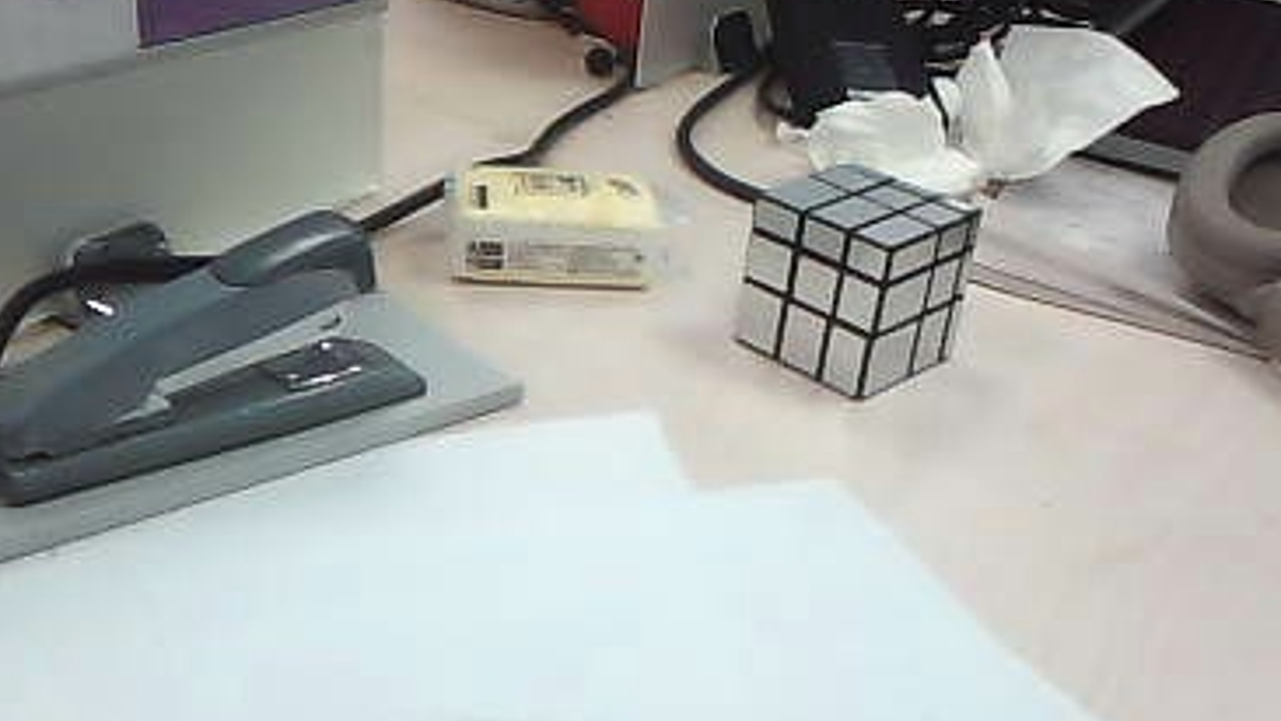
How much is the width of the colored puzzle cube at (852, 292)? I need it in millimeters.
75 millimeters
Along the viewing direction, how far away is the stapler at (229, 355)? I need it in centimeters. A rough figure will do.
46 centimeters
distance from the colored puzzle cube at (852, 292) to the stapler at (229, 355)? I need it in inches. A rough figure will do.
8 inches
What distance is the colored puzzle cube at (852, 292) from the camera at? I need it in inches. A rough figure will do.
21 inches
